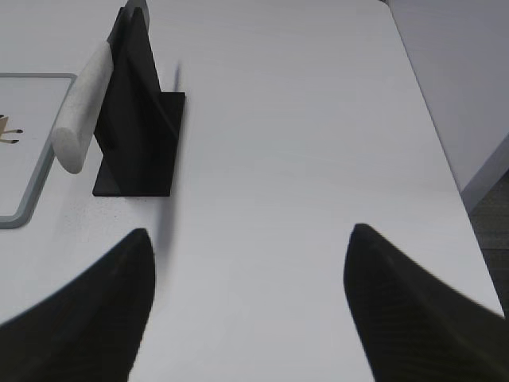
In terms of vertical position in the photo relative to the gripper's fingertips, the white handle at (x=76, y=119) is further up.
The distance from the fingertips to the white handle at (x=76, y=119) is 0.194 m.
